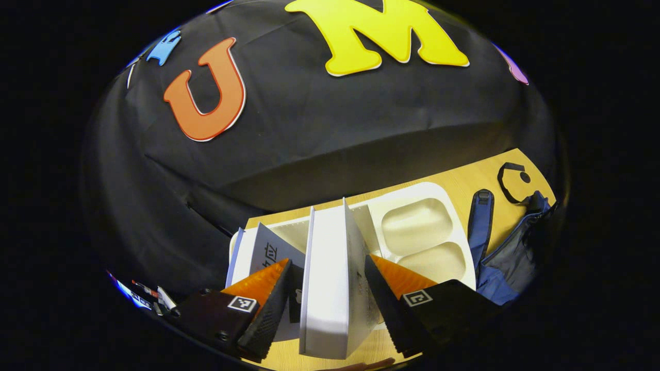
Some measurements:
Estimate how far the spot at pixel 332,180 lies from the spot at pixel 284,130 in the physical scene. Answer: About 183mm.
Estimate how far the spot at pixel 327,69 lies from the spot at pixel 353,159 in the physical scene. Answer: About 233mm.
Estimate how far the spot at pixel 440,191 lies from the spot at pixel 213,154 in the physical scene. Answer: About 503mm.
